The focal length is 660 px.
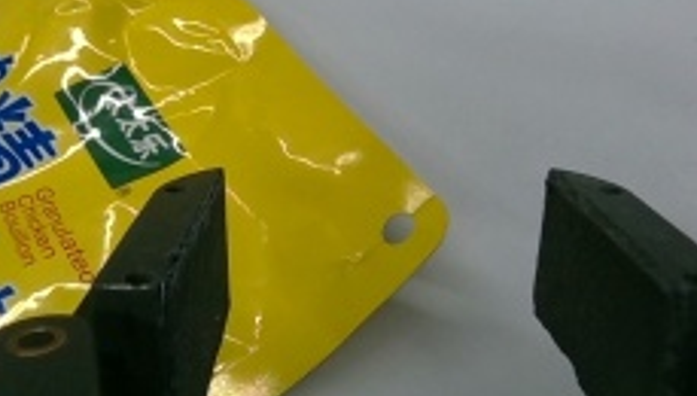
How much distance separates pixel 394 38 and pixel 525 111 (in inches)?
1.55

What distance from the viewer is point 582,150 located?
158mm

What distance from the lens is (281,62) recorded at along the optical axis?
0.520ft

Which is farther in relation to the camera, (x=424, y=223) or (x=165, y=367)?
(x=424, y=223)

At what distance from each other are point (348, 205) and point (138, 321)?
0.072 m

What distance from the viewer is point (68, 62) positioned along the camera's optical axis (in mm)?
160

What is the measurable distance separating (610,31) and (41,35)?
0.482 feet

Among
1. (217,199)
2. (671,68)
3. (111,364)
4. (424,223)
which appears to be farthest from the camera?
(671,68)

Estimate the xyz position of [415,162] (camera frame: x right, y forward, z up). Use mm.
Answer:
(16, 157, 8)

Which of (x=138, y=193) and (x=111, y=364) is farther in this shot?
(x=138, y=193)

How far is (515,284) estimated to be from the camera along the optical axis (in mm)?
143

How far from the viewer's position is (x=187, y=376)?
76 mm

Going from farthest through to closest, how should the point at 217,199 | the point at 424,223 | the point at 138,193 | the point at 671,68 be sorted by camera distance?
the point at 671,68 > the point at 138,193 > the point at 424,223 > the point at 217,199

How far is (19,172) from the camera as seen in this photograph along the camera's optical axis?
0.487ft

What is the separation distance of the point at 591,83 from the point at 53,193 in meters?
0.132

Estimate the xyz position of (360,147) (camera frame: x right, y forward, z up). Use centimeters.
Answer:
(0.2, 14.2, 1.1)

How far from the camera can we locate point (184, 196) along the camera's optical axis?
0.090 m

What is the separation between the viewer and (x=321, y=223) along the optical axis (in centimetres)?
13.7

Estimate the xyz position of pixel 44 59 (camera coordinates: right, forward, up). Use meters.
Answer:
(-0.075, 0.160, 0.034)

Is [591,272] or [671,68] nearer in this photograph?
[591,272]

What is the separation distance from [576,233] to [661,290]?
1.8 cm

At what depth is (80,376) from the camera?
61 millimetres

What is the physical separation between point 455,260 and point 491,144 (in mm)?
32
